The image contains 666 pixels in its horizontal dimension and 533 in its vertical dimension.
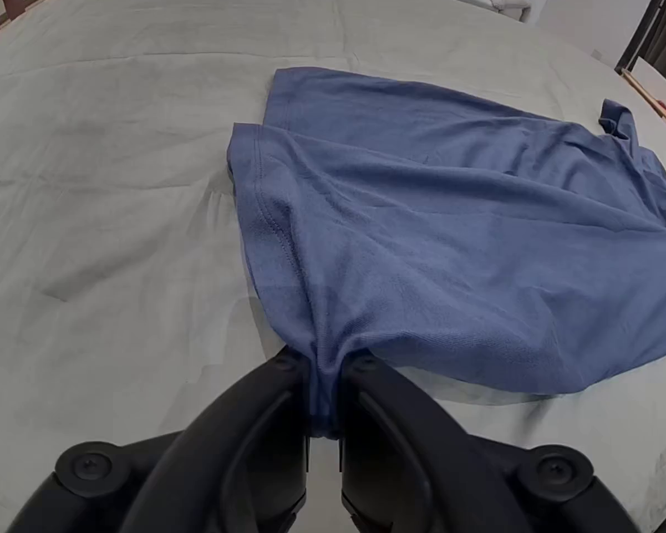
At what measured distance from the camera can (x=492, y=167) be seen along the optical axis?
248mm

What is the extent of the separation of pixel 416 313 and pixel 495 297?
0.194 feet

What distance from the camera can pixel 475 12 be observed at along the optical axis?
1.938 ft

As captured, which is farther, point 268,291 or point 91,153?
point 91,153

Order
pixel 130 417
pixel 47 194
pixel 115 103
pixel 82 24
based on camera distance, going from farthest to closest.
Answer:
pixel 82 24
pixel 115 103
pixel 47 194
pixel 130 417

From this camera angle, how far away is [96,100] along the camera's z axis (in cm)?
23.4

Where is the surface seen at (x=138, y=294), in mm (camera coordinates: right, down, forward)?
(-116, 21, 168)

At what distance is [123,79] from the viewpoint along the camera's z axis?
0.830 feet

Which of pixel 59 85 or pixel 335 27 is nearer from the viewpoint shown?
pixel 59 85

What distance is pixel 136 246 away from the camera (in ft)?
0.589

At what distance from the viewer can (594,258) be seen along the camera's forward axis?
195 millimetres

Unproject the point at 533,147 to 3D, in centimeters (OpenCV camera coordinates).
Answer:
(21.1, -11.4, 27.0)

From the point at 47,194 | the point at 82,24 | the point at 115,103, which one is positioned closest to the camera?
the point at 47,194

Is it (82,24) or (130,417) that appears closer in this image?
(130,417)

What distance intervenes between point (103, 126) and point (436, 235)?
299mm

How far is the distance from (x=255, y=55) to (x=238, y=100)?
0.314 ft

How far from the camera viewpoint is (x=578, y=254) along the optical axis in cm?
19.7

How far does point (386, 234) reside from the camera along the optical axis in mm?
184

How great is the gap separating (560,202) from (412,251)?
0.151 metres

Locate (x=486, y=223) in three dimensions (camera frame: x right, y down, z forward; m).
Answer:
(0.107, -0.027, 0.202)

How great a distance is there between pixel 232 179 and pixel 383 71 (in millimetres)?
235

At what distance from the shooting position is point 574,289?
17.6 centimetres

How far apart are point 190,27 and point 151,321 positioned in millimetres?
412
